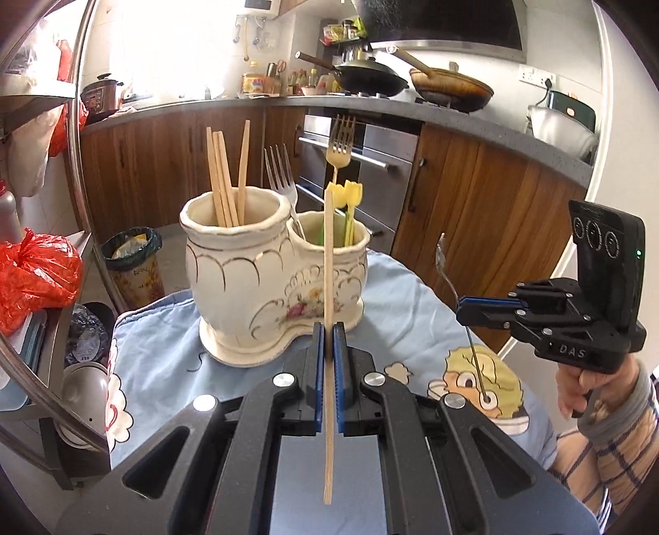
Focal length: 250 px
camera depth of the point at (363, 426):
66 millimeters
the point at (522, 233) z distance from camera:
406 millimeters
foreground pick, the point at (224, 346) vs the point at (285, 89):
the point at (224, 346)
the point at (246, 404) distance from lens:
67 millimeters
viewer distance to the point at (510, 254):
440 millimeters
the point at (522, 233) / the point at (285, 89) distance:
1746 millimeters
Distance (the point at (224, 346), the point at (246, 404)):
175 millimeters
